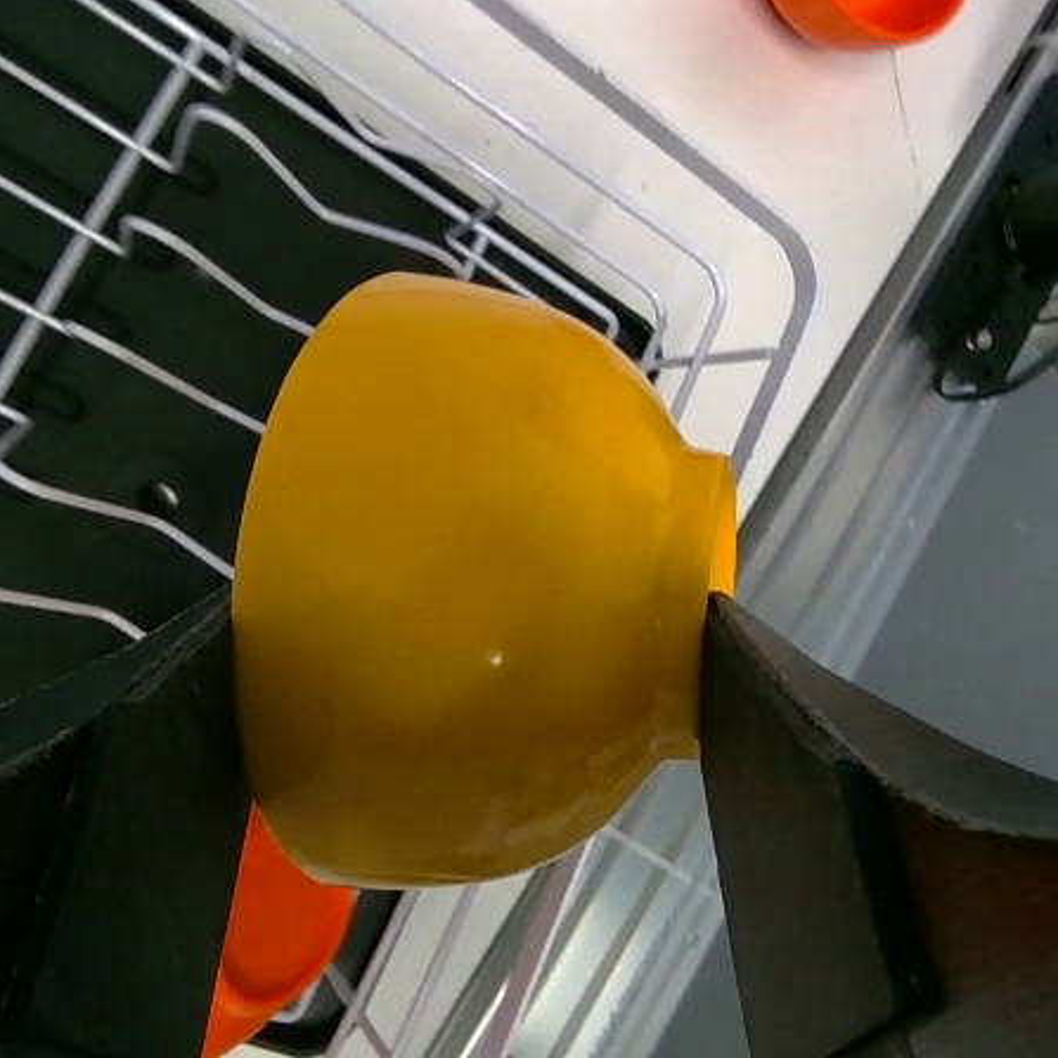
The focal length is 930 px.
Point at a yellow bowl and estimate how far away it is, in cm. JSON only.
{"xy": [488, 538], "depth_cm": 12.5}
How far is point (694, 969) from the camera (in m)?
0.438
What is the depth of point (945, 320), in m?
0.496
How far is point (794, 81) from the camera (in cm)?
46.3
